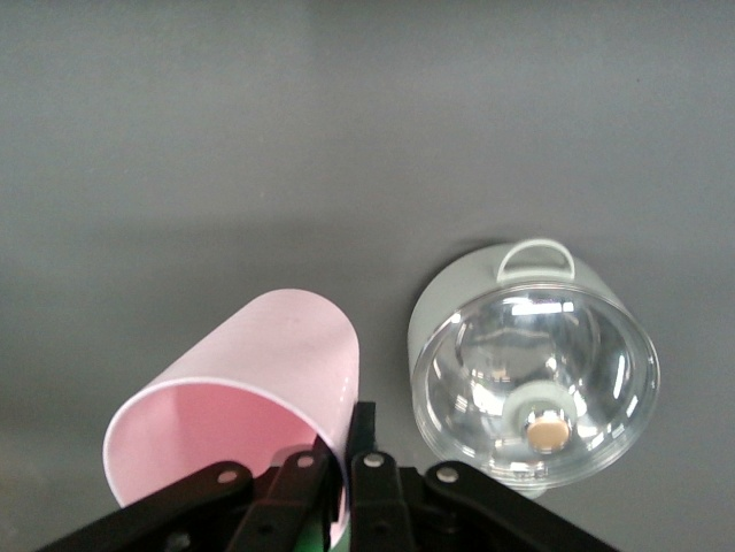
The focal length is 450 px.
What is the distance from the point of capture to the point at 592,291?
0.40 meters

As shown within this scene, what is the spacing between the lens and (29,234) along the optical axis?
0.56 metres

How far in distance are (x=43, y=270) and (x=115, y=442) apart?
0.56 m

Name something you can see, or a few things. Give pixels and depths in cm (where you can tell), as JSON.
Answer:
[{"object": "pot", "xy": [535, 374]}, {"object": "cup", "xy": [247, 403], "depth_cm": 19.6}]

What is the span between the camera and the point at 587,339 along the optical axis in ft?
1.64

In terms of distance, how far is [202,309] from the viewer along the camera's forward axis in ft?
1.92

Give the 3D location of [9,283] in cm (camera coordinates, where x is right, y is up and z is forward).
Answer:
(-48.4, -0.8, 59.0)

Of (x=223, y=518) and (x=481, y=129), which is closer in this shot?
(x=223, y=518)

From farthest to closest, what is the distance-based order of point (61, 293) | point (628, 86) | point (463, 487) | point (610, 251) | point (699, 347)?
point (61, 293) > point (699, 347) > point (610, 251) > point (628, 86) > point (463, 487)

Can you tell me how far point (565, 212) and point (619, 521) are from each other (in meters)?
0.50

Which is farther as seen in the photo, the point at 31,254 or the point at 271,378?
the point at 31,254

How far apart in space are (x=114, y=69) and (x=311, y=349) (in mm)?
485

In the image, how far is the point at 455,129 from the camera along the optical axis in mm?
482

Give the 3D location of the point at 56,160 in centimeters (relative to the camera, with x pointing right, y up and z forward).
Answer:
(-37.5, 14.0, 52.6)

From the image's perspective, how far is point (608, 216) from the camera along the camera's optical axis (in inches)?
19.86

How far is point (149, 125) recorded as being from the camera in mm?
504

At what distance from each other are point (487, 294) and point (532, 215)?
0.15 metres

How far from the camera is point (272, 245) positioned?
0.55m
